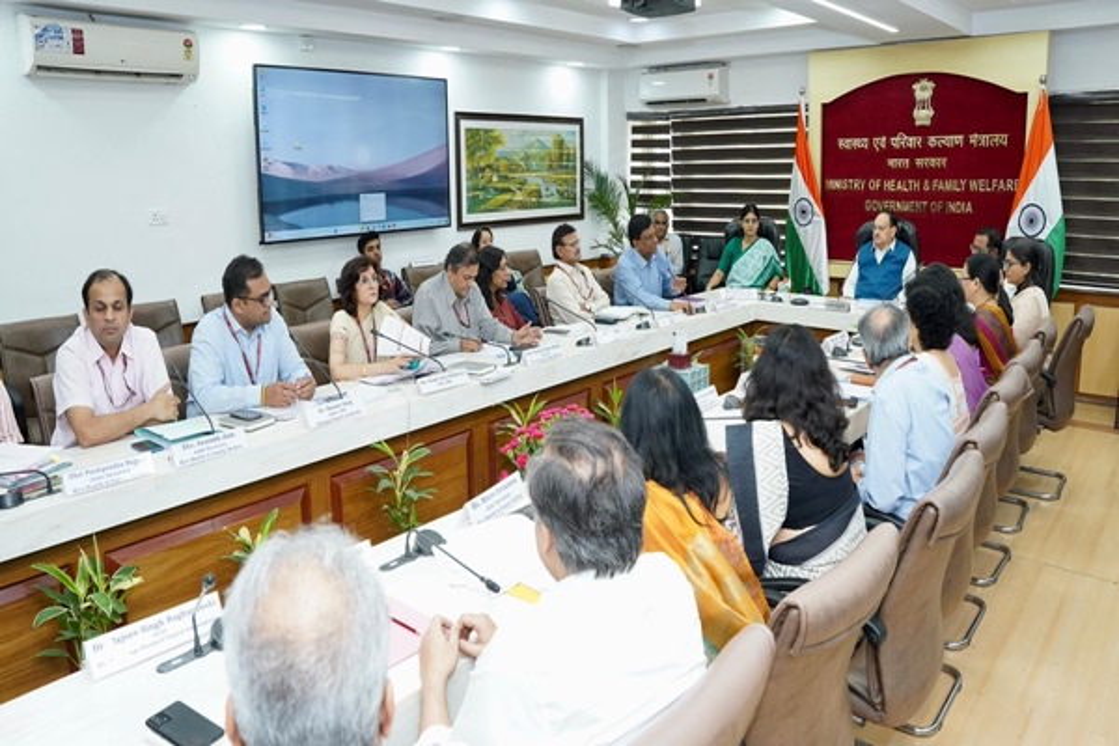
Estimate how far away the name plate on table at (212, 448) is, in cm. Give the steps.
Edges: (170, 458), (245, 434)
Physical size across the line of sight ≈ 22.2 cm
Size in the image = √((245 - 170)² + (458 - 434)²) = 79 px
Focal length ≈ 900 px
Depth = focal length · physical size / size in the image = 900 · 22.2 / 79 = 252.9 cm
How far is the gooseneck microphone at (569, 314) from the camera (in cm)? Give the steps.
Edges: (548, 308), (597, 328)
Physical size across the line of sight ≈ 28.9 cm
Size in the image = √((597 - 548)² + (328 - 308)²) = 53 px
Depth = focal length · physical size / size in the image = 900 · 28.9 / 53 = 490.8 cm
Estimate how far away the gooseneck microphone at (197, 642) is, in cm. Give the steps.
Edges: (213, 574), (161, 673)
Physical size across the line of sight ≈ 20.9 cm
Size in the image = √((213 - 161)² + (673 - 574)²) = 112 px
Depth = focal length · physical size / size in the image = 900 · 20.9 / 112 = 167.9 cm
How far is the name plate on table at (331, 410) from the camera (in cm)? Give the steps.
Edges: (304, 416), (359, 400)
Physical size across the line of sight ≈ 18.1 cm
Size in the image = √((359 - 304)² + (416 - 400)²) = 57 px
Depth = focal length · physical size / size in the image = 900 · 18.1 / 57 = 285.8 cm
